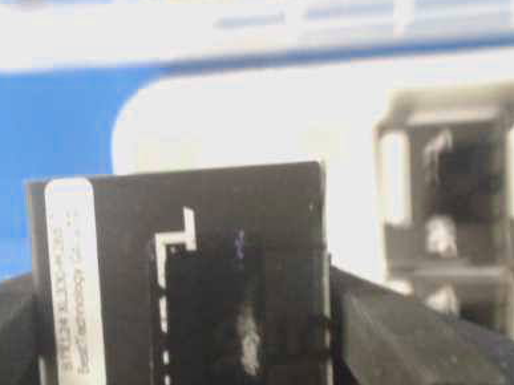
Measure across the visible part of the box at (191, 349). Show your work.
True size: about 4.4 cm
Opposite edges: (41, 359), (329, 340)
Size in the image = sqrt((329 - 41)^2 + (359 - 340)^2) = 289 px
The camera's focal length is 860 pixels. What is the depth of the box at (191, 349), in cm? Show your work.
Distance = focal length * true size / size in the image = 860 * 4.4 / 289 = 13.1 cm
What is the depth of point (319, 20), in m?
0.241
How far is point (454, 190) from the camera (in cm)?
36.4
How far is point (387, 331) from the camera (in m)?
0.115
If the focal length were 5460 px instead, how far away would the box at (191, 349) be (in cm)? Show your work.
Distance = focal length * true size / size in the image = 5460 * 4.4 / 289 = 83.1 cm
